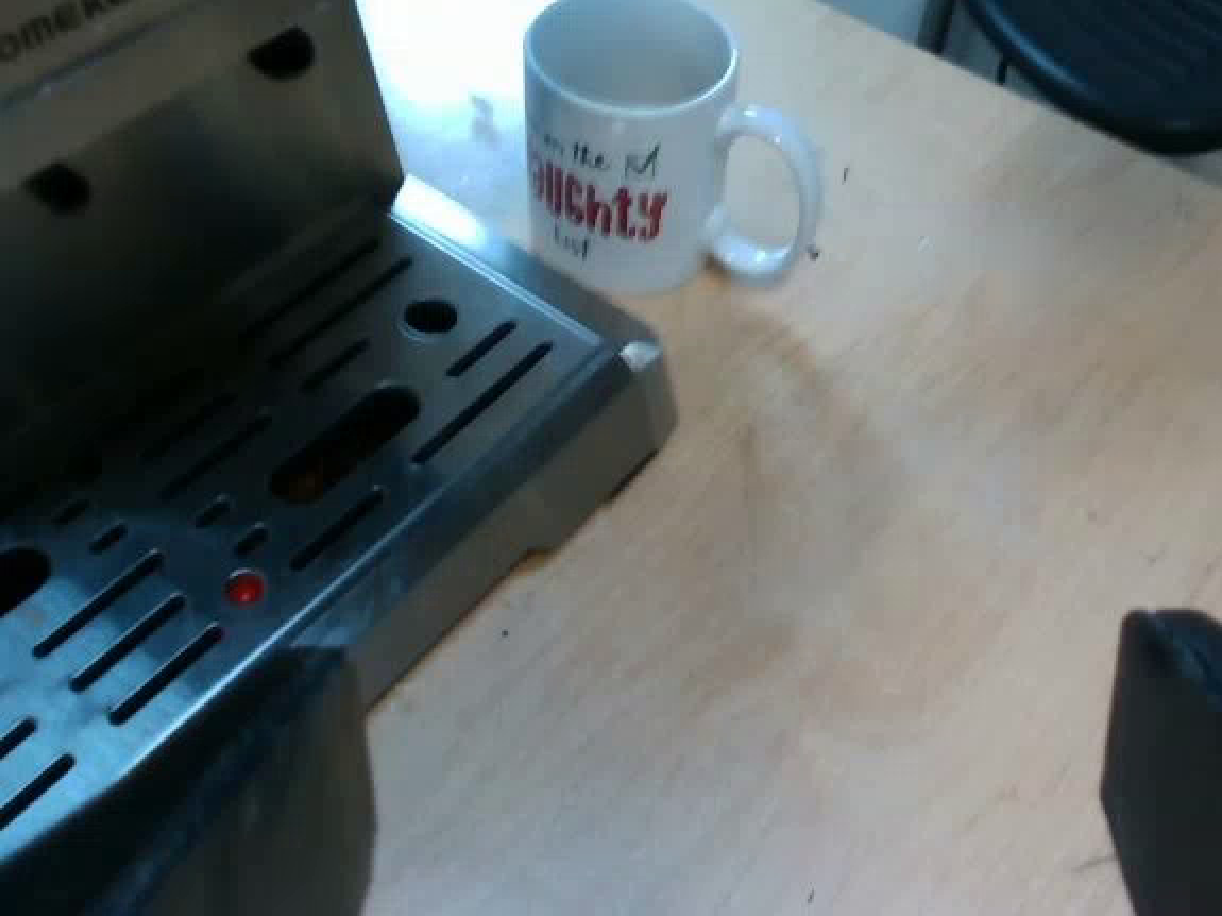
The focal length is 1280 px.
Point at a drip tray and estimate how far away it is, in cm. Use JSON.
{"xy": [409, 415], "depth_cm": 41.7}
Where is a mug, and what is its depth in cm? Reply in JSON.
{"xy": [634, 117], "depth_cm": 45.6}
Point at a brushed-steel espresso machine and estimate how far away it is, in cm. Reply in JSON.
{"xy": [300, 417], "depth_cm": 40.3}
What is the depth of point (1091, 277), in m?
0.562
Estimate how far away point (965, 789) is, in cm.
40.6
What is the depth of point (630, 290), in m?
0.526
